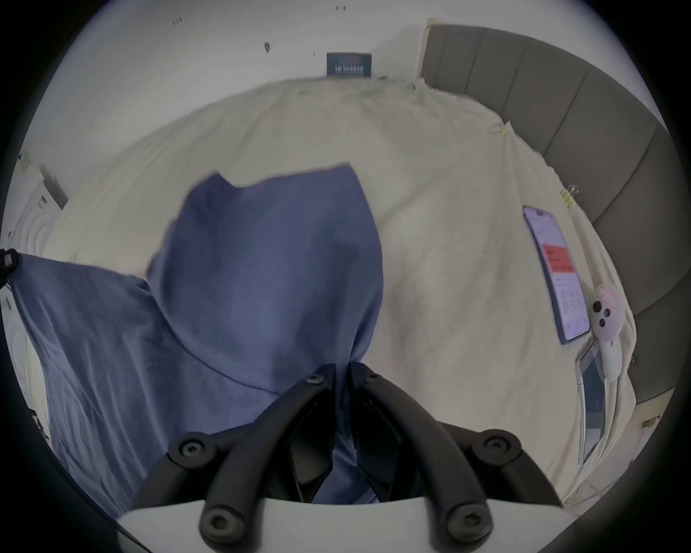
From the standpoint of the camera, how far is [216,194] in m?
0.172

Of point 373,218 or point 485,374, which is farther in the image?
point 373,218

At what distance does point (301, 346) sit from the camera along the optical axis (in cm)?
12.5

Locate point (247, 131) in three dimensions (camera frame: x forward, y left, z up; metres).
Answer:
(0.240, 0.152, 0.225)

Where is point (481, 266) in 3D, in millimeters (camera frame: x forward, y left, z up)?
(136, -105, 8)

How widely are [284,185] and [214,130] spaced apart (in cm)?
28.4

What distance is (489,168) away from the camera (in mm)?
193

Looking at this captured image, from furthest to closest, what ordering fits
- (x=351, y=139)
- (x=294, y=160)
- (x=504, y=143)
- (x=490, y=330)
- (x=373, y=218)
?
(x=504, y=143) → (x=351, y=139) → (x=294, y=160) → (x=373, y=218) → (x=490, y=330)

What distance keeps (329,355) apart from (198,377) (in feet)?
0.372

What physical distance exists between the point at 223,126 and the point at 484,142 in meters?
0.456

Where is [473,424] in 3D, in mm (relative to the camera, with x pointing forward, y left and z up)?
(91, -82, -94)

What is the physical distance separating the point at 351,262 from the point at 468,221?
0.112 metres

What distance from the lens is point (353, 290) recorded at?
13.1 centimetres

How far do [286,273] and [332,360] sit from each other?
0.067 metres

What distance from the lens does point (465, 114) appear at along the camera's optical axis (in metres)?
0.293

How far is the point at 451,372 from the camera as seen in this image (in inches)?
4.22

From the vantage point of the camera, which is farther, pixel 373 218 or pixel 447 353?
pixel 373 218

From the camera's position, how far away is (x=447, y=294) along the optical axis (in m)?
0.128

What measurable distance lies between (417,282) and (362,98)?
1.327ft

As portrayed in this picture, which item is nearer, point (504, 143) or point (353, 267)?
point (353, 267)

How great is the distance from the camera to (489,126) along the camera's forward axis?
0.265 m

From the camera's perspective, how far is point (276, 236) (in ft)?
0.493

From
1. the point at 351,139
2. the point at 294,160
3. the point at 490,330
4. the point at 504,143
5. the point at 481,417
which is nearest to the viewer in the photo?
the point at 481,417
